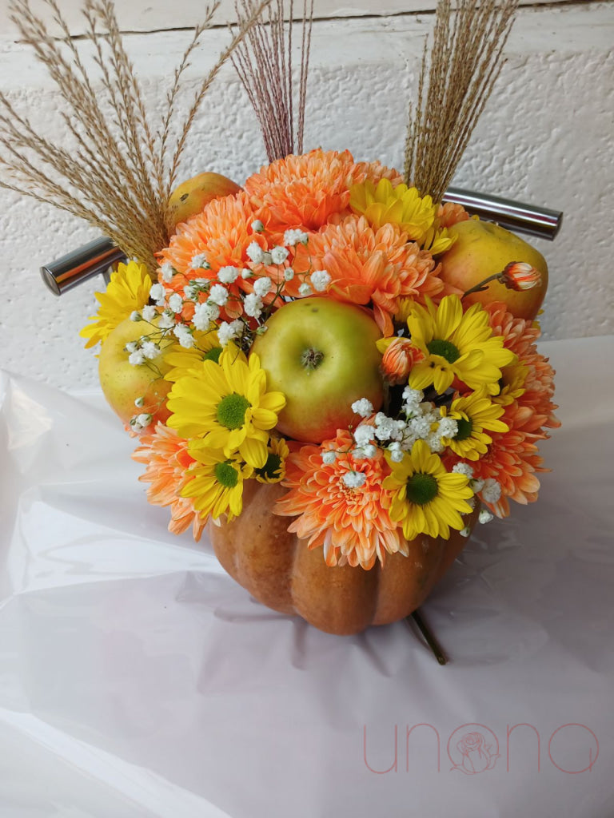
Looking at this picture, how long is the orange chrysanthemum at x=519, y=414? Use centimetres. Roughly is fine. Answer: 11 centimetres
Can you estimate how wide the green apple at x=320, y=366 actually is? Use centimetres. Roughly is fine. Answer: 8 centimetres
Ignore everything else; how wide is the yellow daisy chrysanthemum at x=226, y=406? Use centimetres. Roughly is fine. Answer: 6 centimetres
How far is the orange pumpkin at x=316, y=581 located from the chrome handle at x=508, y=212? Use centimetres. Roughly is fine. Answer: 28 centimetres
